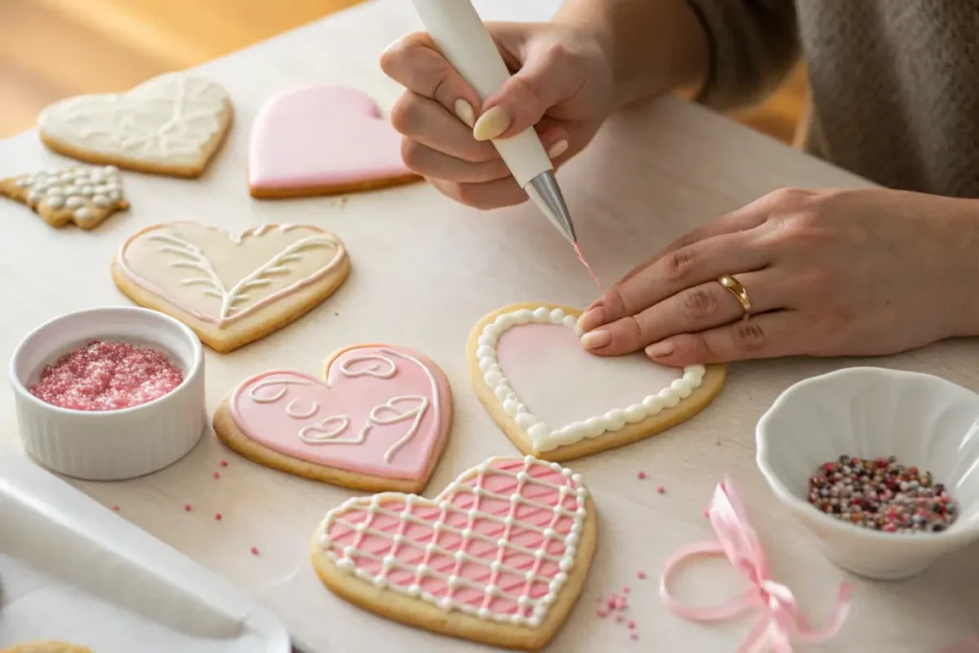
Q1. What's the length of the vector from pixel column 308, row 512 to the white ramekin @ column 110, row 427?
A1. 7.5 cm

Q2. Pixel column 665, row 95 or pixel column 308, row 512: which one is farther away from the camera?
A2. pixel column 665, row 95

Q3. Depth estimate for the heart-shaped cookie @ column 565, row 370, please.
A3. 66.9 cm

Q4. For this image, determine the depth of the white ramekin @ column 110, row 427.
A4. 60.4 cm

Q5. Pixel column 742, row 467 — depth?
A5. 63.0 cm

